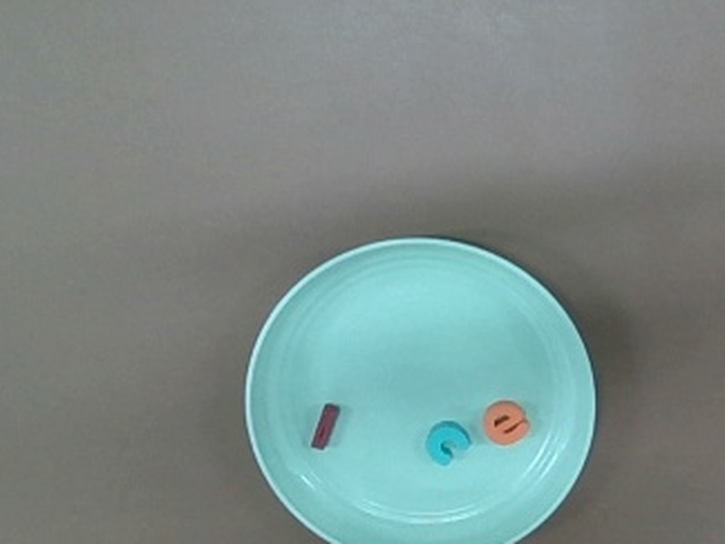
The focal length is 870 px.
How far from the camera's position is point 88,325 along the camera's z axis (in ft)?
1.746

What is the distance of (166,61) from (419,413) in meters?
0.243

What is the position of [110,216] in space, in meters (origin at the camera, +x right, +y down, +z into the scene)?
(-0.140, -0.032, 0.516)

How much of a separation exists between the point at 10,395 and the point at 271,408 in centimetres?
15.9

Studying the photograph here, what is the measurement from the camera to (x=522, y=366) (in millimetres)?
497

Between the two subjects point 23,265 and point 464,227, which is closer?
point 464,227

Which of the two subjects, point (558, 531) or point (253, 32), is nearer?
point (253, 32)

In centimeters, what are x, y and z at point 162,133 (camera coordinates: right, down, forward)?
(-10.9, -7.7, 50.1)

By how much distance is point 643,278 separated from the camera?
0.482m

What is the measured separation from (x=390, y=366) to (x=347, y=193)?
10.2 cm

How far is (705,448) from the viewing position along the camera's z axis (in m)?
0.498

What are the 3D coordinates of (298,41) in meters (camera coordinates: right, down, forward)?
(-0.033, -0.126, 0.480)

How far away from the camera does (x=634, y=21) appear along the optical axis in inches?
17.81

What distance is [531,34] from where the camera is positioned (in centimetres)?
46.2

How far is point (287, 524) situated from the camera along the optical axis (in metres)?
0.544

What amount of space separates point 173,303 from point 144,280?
0.068 ft

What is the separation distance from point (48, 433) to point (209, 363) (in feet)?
0.355

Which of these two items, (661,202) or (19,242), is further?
(19,242)

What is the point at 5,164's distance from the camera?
0.517 meters

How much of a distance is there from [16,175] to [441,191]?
23.9 centimetres

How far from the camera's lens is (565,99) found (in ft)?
1.531
